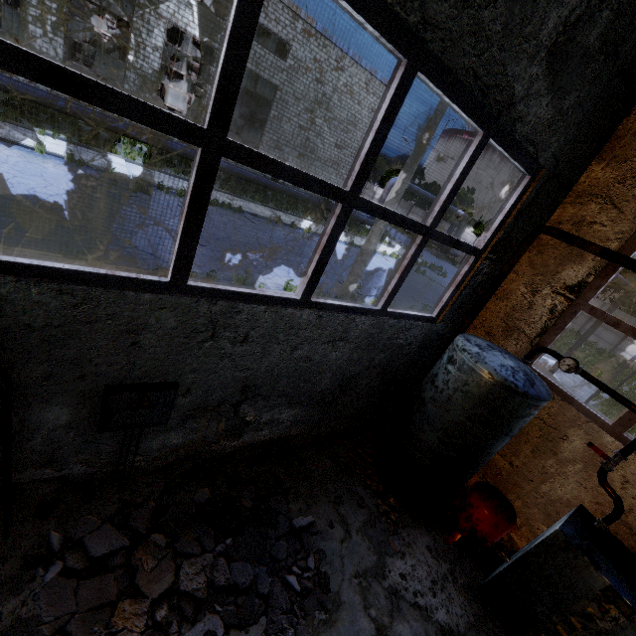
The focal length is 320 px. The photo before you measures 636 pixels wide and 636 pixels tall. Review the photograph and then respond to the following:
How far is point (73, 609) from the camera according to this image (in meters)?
2.75

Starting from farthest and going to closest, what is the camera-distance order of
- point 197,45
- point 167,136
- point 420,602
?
1. point 197,45
2. point 167,136
3. point 420,602

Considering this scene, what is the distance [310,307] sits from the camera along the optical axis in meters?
3.61

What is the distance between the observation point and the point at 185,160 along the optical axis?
69.2 ft

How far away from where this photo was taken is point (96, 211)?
31.9 feet

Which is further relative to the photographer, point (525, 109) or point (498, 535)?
point (498, 535)

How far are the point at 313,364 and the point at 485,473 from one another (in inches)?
147

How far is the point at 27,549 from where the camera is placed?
2951 mm

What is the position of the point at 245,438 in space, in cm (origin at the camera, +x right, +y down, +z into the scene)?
(-101, 169, 446)

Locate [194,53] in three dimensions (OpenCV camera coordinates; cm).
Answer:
(-1269, -2717, 3262)

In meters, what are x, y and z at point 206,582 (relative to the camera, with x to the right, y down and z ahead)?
(-1.14, 2.69, 3.23)

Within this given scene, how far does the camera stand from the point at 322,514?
445 centimetres

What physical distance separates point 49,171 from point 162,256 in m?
5.94

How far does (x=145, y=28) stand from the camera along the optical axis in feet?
59.1

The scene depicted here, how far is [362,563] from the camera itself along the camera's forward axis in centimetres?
411

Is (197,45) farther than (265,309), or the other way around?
(197,45)

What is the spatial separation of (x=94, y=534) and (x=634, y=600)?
5625 mm

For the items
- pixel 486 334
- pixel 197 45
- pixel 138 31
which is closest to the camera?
pixel 486 334

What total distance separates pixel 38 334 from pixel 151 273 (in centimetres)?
89

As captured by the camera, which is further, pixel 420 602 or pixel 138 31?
pixel 138 31

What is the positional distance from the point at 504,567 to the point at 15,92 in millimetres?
23078

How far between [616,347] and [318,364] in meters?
35.9

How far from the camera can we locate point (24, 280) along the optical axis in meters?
2.11
